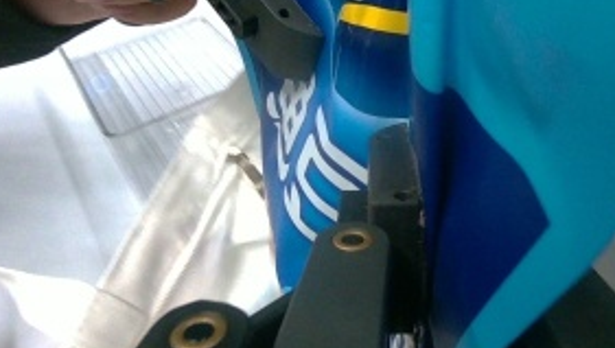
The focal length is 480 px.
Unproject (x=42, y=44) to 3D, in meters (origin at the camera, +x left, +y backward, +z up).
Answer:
(0.135, -0.259, 0.067)

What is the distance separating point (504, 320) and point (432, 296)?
0.074ft

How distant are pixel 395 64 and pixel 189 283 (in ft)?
0.604

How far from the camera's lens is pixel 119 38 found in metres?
0.554

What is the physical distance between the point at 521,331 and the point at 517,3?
0.127 ft

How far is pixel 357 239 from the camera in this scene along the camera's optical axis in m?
0.076

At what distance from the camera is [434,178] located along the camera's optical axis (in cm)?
7.4

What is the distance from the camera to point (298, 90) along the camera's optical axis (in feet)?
0.464

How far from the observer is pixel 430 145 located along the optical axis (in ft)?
0.236

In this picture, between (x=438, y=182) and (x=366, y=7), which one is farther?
(x=366, y=7)

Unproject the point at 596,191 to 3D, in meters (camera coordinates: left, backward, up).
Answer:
(-0.026, -0.040, -0.002)

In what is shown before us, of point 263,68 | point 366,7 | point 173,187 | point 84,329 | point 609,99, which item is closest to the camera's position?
point 609,99

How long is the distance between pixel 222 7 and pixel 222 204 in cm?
15.4

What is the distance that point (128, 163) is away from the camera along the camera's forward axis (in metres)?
0.413

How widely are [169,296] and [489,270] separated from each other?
211 mm

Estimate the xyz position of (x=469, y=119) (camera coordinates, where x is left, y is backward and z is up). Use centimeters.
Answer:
(-2.1, -6.0, 0.7)

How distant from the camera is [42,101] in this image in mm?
484

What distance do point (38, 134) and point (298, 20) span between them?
15.73 inches

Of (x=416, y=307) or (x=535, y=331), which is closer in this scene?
(x=535, y=331)

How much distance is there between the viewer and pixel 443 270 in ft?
0.244

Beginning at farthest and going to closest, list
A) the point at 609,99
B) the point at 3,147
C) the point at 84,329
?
the point at 3,147
the point at 84,329
the point at 609,99

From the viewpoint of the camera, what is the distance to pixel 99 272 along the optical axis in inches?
13.53
